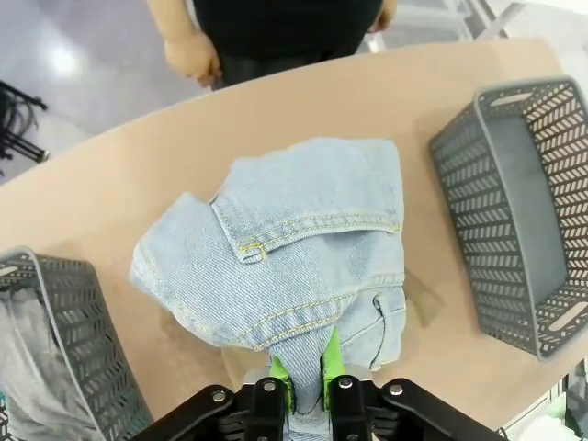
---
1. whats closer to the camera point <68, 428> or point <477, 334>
point <68, 428>
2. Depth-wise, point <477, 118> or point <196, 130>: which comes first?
point <477, 118>
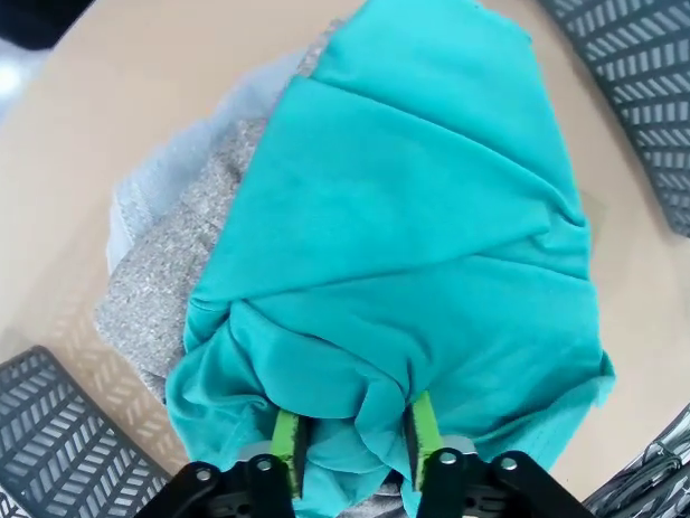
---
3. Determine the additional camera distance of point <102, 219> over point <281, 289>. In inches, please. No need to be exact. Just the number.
5
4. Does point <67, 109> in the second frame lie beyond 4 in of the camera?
Yes.
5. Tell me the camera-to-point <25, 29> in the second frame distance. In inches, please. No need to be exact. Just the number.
8
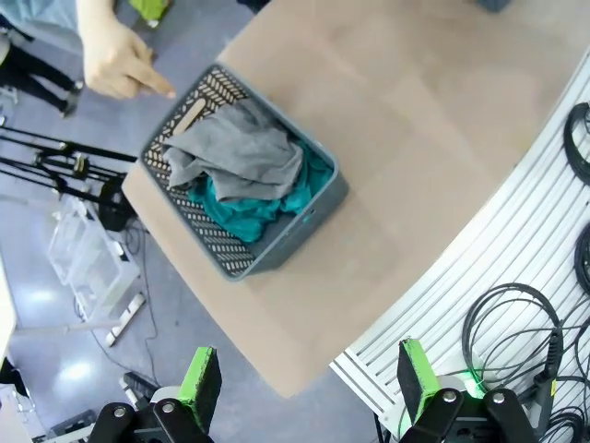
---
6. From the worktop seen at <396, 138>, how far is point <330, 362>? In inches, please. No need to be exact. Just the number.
15
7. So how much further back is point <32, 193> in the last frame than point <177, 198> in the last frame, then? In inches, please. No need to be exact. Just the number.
61
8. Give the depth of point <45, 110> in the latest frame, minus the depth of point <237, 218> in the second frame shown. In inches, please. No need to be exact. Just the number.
95
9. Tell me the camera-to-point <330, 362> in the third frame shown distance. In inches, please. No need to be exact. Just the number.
20
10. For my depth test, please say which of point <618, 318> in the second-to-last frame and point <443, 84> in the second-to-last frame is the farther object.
point <618, 318> in the second-to-last frame
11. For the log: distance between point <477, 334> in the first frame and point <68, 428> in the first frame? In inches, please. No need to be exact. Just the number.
21
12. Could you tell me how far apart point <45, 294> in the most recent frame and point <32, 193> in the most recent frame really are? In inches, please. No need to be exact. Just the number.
33
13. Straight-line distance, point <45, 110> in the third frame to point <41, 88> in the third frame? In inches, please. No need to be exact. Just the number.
34
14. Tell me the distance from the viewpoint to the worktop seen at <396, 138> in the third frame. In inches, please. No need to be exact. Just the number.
20
